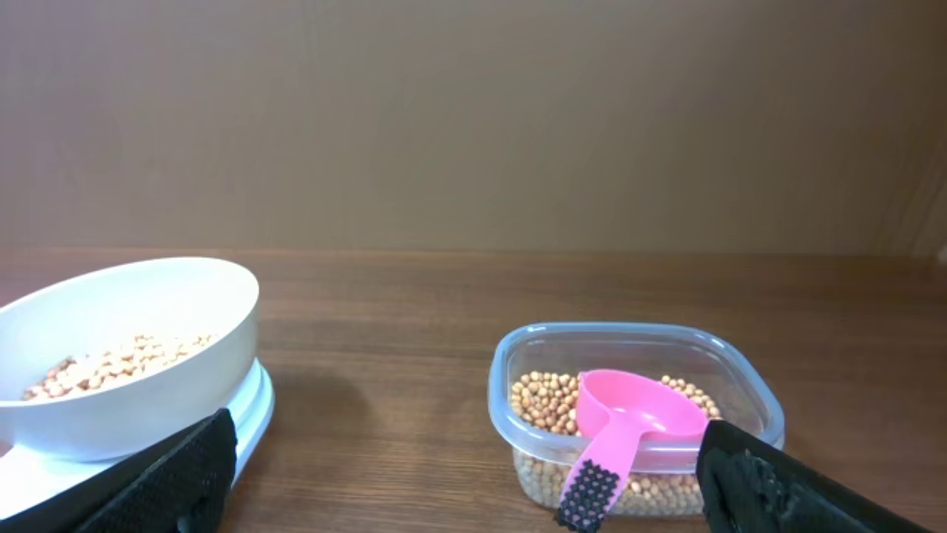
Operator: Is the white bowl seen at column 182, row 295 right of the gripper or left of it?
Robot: left
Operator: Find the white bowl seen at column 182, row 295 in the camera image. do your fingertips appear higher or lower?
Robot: lower
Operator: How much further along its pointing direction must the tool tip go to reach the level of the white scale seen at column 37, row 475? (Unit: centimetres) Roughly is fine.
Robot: 13 cm
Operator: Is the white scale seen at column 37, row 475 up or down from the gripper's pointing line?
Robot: down
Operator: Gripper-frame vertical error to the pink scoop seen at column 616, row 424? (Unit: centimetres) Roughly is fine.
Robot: down: 11 cm
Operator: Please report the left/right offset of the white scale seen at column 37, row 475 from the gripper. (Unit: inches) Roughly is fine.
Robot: left: 10 in
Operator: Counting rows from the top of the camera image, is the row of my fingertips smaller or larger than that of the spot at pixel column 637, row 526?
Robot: smaller
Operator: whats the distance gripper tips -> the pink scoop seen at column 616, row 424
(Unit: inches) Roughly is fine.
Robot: 7 in
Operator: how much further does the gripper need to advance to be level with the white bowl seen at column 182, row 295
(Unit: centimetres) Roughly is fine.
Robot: 26 cm
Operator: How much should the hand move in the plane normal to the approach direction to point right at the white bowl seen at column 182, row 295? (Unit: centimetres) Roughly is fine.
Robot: left: 23 cm, down: 11 cm
